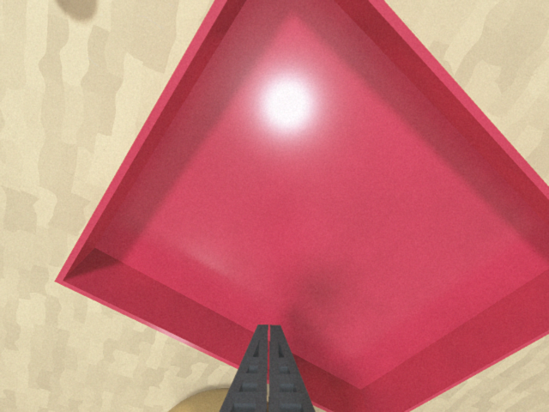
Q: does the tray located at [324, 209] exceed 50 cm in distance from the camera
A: nope
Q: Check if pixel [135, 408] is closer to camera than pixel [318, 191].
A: nope
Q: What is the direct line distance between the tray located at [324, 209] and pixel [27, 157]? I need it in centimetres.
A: 20.6
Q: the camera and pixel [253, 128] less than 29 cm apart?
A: yep
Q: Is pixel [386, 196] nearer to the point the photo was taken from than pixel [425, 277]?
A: yep
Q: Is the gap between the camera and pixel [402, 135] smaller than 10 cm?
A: nope
